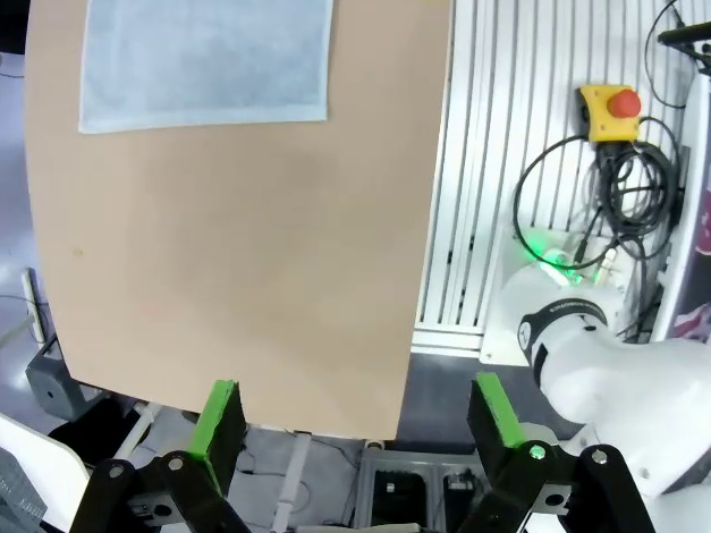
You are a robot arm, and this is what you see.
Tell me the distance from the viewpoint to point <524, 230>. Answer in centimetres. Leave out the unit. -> 58.4
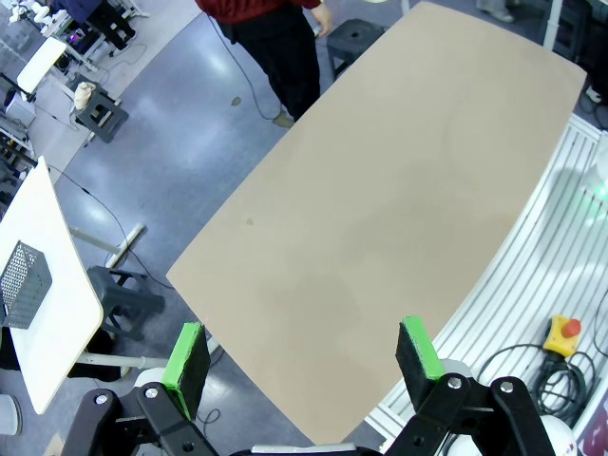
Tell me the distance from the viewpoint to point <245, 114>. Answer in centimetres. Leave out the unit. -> 222.3
